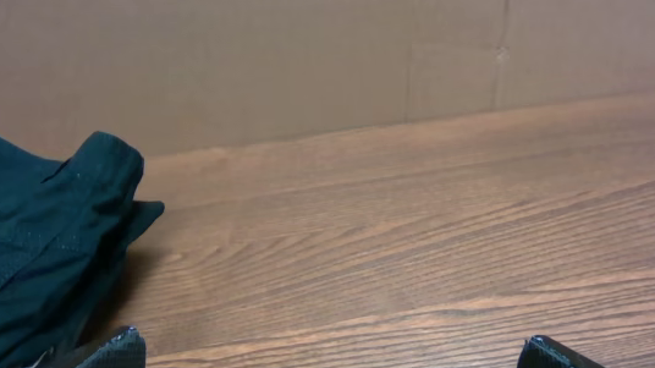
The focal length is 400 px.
Query: how far is the cloth @ (x=44, y=219) away from the gripper tips
Use centimetres. Answer in JSON.
Result: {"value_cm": 25.2}
